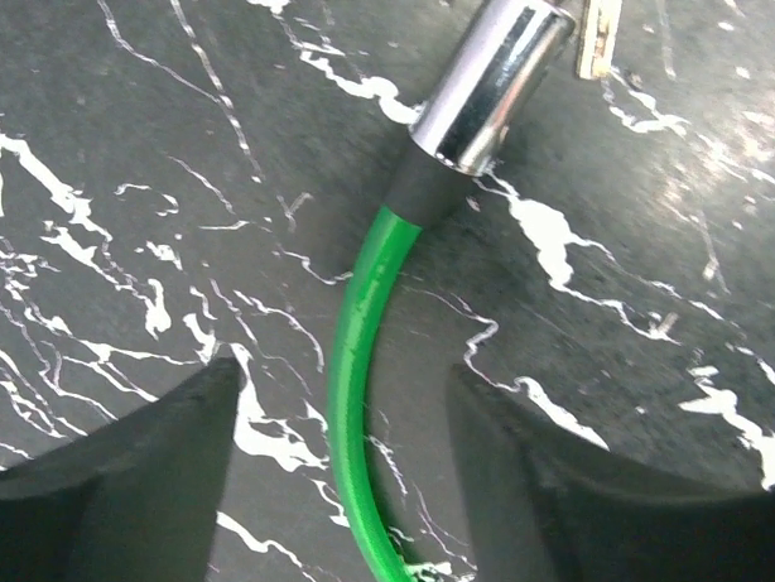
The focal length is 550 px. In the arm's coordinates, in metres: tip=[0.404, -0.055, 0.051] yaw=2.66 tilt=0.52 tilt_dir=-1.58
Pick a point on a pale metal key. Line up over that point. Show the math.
Pale metal key: pixel (597, 30)
Going straight down, the gripper lands at: (361, 332)
Gap right in the image ≈ 0.055 m
Gap up in the image ≈ 0.085 m
Image right, in the arm's axes = (cos(yaw), sin(yaw)) = (cos(2.66), sin(2.66)) = (-0.886, 0.463)
Image up, in the arm's axes = (-sin(yaw), cos(yaw)) = (-0.463, -0.886)
Move = gap right × image right + gap up × image up = 0.055 × (-0.886, 0.463) + 0.085 × (-0.463, -0.886) = (-0.088, -0.050) m
New position = tip + move = (0.404, -0.055) + (-0.088, -0.050) = (0.316, -0.105) m
Distance to move = √((-0.088)² + (-0.050)²) = 0.101 m
Already lined up (within 0.02 m)? 0.101 ≥ 0.02, so no
